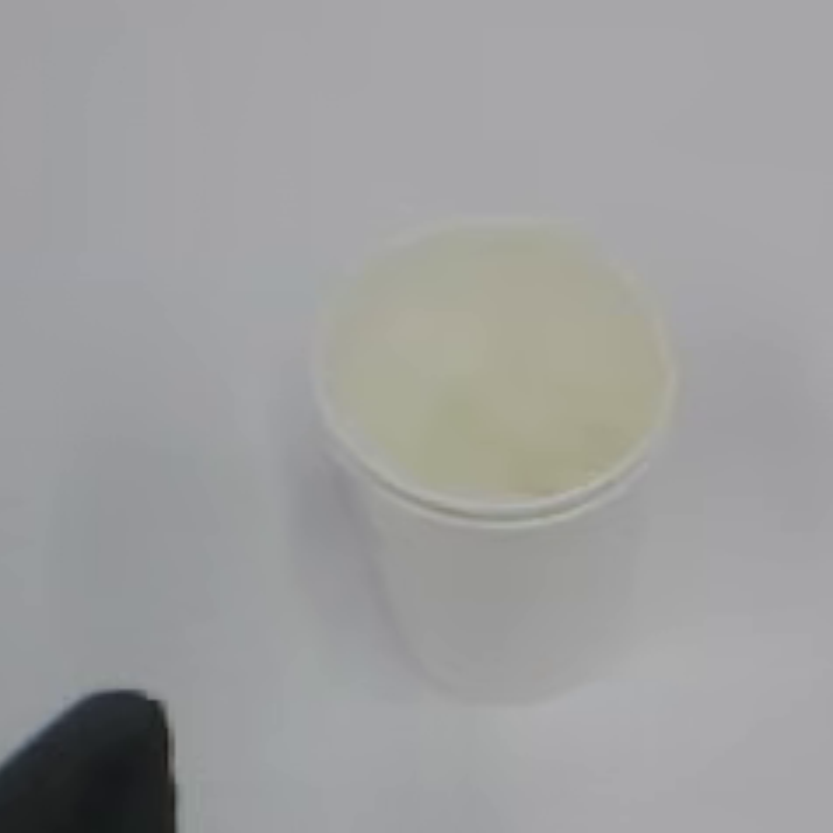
Query: How much length does the paper cup have?
Result: At its longest, the paper cup measures roughly 10.0 centimetres.
Query: Does the paper cup measure less than 10 centimetres from side to side?
Result: yes
Query: Please tell me the depth of the paper cup as seen from the camera.
Result: The estimated depth of the paper cup from the camera is 36.9 centimetres.
